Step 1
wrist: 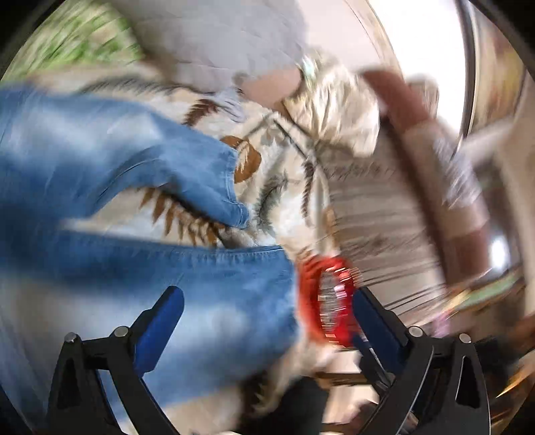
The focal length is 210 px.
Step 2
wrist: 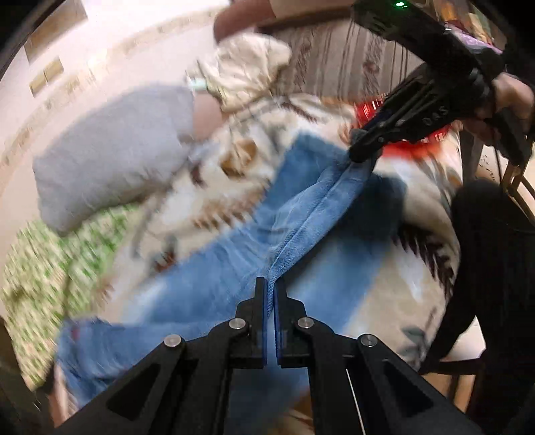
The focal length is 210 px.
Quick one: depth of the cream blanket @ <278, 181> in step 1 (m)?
0.407m
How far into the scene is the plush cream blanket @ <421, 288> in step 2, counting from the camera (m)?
0.169m
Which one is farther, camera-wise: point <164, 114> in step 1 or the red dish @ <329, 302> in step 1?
The red dish @ <329, 302> in step 1
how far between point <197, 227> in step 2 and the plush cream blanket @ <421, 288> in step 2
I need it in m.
0.344m
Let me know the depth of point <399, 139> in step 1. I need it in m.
0.624m
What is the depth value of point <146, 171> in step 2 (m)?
0.422m
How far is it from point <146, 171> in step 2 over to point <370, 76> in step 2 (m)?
0.618m
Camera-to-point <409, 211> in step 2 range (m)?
0.218m
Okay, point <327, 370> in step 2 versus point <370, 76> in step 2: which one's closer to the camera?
Point <327, 370> in step 2
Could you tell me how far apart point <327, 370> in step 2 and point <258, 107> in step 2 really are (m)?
0.754m
